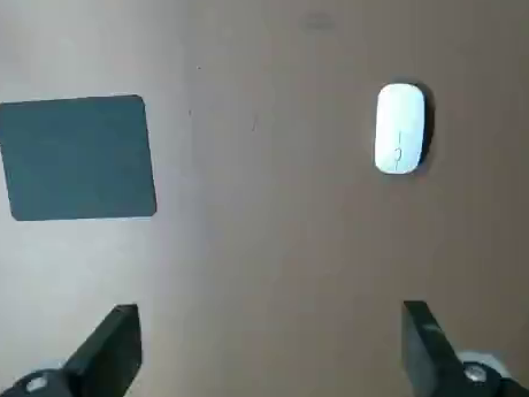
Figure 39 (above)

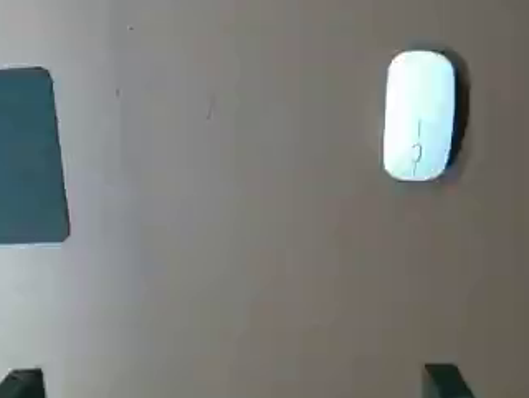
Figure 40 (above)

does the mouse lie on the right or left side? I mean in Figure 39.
right
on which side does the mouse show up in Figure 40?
right
